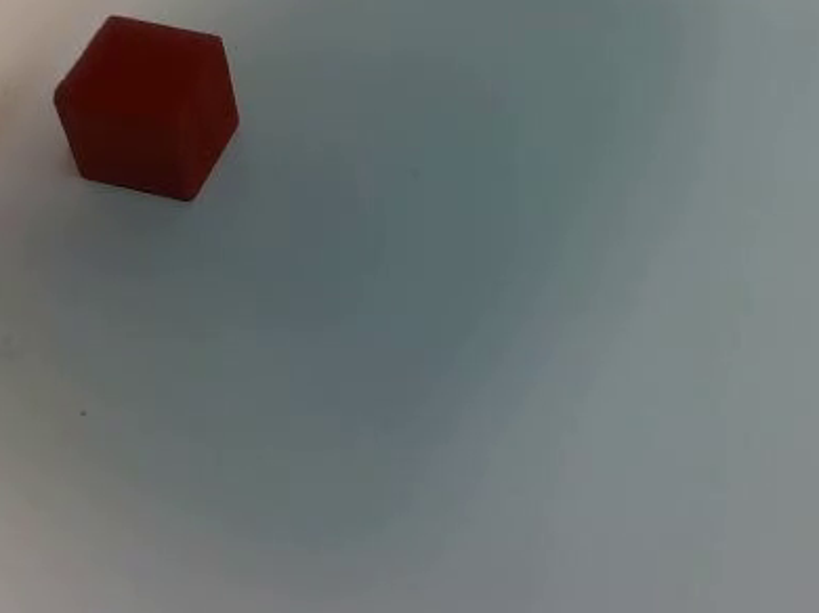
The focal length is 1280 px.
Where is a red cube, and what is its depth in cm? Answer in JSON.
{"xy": [148, 108], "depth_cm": 48.5}
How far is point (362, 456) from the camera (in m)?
0.438
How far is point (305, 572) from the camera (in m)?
0.411
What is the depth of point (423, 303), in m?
0.481
